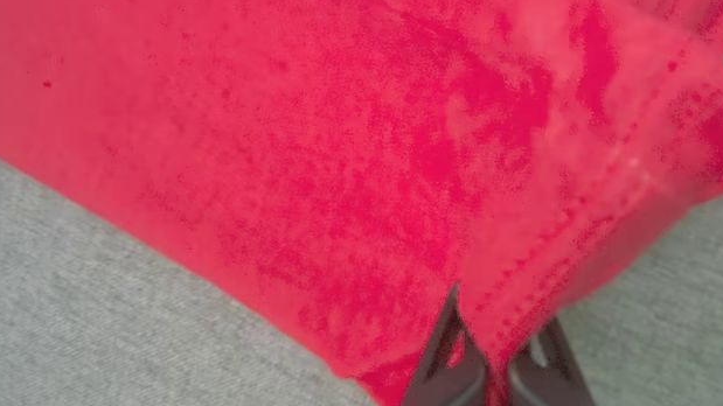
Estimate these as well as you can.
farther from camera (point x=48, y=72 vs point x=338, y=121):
point x=48, y=72
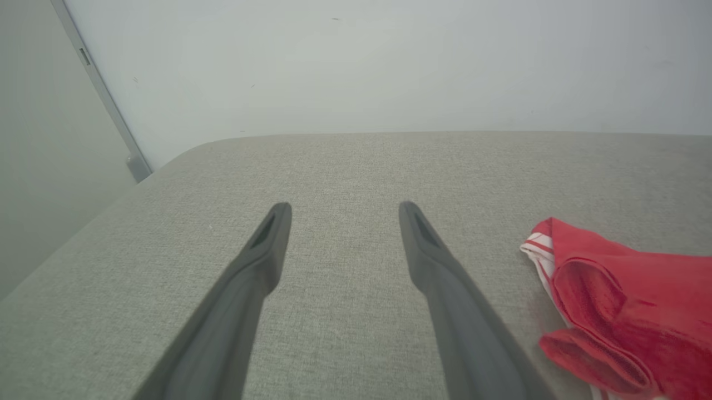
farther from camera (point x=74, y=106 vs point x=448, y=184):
point x=74, y=106
